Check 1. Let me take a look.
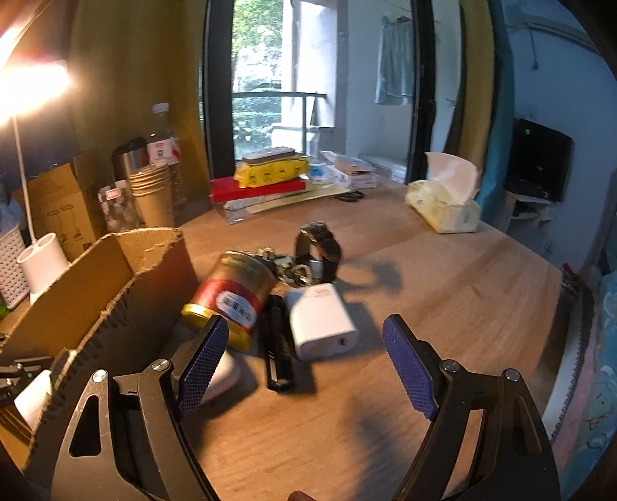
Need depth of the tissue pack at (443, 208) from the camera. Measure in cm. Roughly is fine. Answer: 31 cm.
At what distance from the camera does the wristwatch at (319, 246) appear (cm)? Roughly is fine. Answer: 21 cm.
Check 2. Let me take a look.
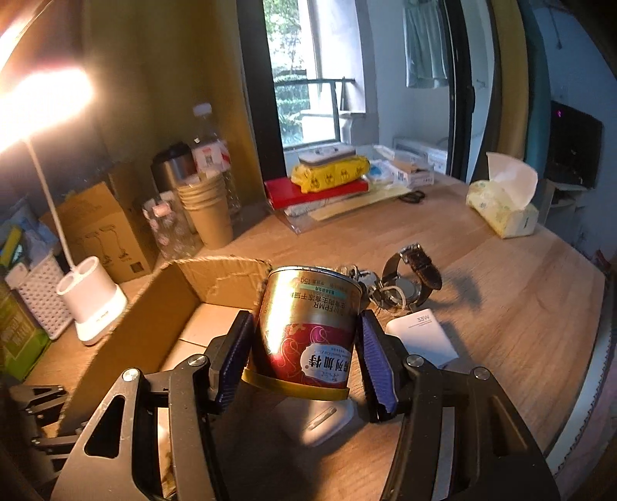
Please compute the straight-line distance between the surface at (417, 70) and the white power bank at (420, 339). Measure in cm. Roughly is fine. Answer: 188 cm.
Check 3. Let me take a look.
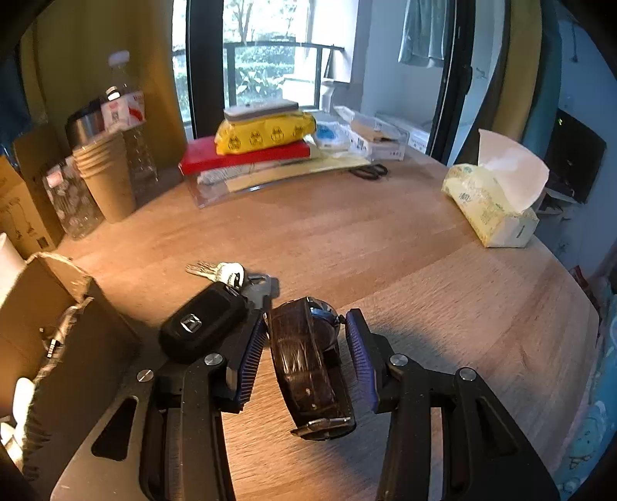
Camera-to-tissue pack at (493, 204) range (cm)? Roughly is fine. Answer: 20 cm.
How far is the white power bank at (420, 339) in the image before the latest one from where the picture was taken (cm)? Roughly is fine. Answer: 16 cm.
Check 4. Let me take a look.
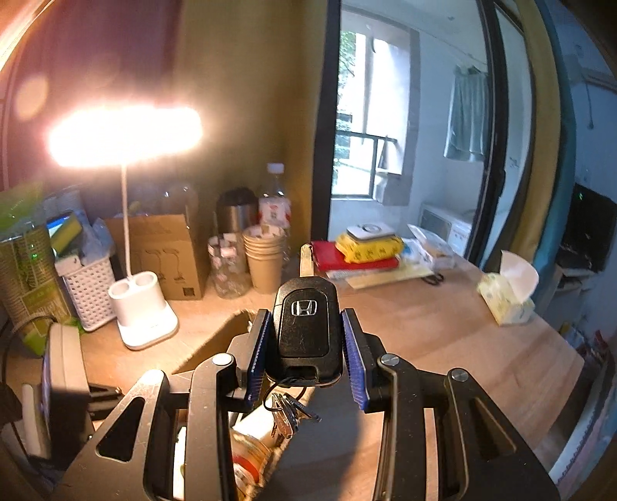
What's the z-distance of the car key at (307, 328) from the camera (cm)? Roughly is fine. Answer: 11 cm.
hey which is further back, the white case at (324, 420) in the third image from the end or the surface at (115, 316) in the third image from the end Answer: The surface at (115, 316) in the third image from the end.
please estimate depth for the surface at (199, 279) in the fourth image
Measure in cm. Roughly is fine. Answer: 39 cm.
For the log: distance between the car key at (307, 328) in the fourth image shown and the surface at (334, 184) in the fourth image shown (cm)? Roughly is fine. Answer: 252 cm.
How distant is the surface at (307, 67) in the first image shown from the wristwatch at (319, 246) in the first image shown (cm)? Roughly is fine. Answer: 260 cm.
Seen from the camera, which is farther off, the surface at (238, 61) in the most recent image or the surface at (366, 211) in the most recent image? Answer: The surface at (366, 211) in the most recent image.
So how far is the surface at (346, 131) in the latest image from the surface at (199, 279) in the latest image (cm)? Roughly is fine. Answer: 213 cm.
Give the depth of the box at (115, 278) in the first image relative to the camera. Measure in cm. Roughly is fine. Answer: 21 cm.
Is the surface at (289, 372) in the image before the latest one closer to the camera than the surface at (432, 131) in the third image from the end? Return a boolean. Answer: True
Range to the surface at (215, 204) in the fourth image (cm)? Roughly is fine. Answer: 46 cm.
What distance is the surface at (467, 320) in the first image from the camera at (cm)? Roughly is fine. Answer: 19 cm.
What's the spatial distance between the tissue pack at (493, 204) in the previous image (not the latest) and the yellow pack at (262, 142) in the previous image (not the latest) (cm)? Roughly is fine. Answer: 29 cm.
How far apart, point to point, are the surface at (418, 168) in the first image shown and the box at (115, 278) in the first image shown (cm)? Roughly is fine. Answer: 111 cm.
